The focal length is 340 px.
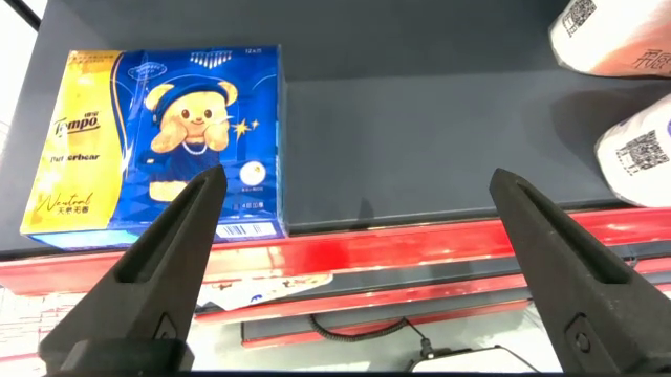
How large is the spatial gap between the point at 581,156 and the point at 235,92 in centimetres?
29.7

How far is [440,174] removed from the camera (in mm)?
294

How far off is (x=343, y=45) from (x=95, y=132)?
0.232 meters

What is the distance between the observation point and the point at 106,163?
0.235 m

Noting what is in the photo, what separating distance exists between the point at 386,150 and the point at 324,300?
439 millimetres

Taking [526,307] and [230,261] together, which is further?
[526,307]

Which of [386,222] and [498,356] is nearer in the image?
[386,222]

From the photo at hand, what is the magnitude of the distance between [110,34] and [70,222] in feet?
0.790

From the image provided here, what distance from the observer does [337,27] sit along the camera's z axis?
14.20 inches

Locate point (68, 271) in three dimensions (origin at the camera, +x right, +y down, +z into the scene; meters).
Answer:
(-0.204, 0.060, 0.272)

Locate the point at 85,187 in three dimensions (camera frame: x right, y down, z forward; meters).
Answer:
(-0.161, -0.004, 0.229)

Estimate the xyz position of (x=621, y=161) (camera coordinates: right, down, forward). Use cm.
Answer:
(23.1, -2.6, 27.4)

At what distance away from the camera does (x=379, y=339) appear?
3.383 feet

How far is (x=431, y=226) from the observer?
0.904 feet

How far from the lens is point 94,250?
0.866ft

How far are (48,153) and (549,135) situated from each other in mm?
397

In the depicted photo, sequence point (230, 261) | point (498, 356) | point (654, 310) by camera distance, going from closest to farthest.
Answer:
1. point (654, 310)
2. point (230, 261)
3. point (498, 356)

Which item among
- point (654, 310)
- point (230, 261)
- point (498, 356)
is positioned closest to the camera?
point (654, 310)

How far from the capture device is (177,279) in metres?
0.088

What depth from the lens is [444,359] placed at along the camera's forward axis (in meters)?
0.874

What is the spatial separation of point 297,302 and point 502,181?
594 mm

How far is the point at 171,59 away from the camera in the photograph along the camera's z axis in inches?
10.77

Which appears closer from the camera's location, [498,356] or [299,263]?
[299,263]
